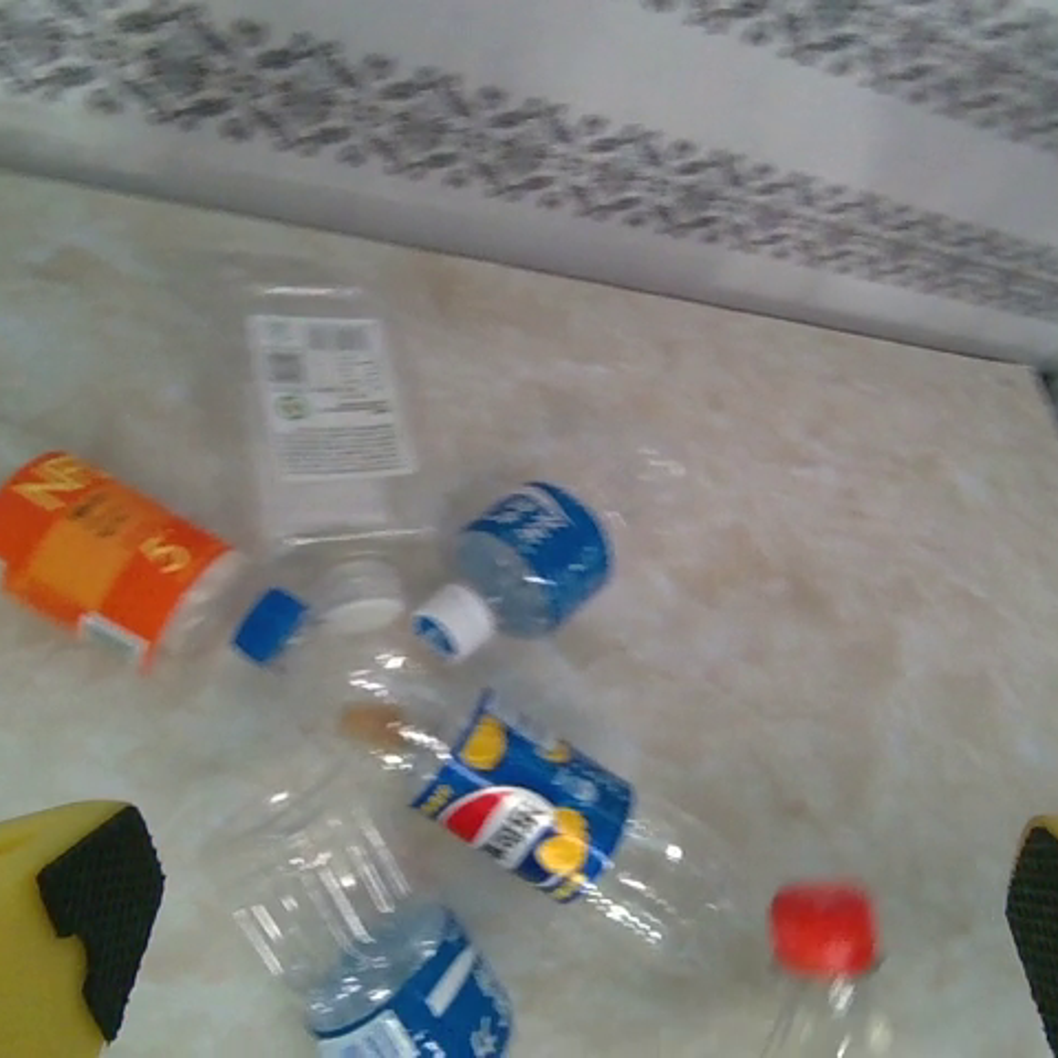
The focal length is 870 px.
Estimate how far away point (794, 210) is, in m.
0.568
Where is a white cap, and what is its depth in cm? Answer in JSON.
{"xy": [452, 622], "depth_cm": 37.1}
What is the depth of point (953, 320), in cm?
71.4
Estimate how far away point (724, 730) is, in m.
0.461
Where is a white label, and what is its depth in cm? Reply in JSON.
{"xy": [327, 380], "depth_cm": 39.0}
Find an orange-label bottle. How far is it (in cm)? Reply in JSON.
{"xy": [91, 552], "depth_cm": 30.7}
